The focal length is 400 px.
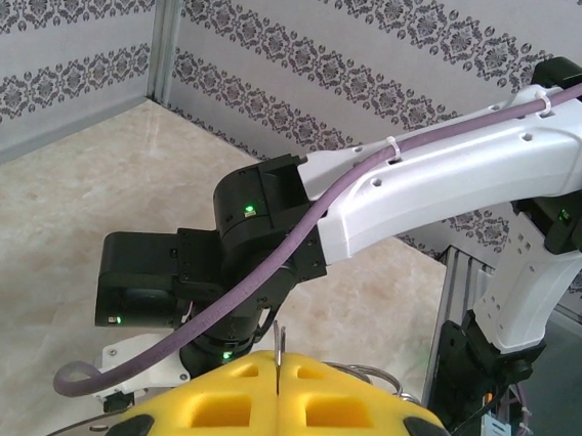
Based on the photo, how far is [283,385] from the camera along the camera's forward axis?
0.074m

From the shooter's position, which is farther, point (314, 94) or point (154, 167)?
point (314, 94)

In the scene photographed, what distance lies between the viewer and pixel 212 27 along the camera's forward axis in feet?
2.657

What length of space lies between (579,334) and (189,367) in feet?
2.493

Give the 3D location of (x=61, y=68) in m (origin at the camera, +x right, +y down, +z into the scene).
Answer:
(-0.390, -0.255, 0.669)

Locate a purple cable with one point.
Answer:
(253, 282)

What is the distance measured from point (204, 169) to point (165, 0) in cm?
35.6

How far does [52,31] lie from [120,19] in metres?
0.148

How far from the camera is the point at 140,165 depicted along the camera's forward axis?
2.308 feet

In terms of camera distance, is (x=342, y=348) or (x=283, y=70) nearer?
(x=342, y=348)

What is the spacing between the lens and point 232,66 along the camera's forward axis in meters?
0.837

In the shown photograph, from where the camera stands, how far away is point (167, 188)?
684 mm

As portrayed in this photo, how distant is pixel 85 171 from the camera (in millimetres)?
647

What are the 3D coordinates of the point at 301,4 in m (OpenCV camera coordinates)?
(0.019, -0.380, 0.723)

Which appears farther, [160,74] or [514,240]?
[160,74]

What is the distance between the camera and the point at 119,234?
0.270m

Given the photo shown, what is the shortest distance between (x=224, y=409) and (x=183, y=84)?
92.6cm

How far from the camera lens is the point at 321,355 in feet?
1.776
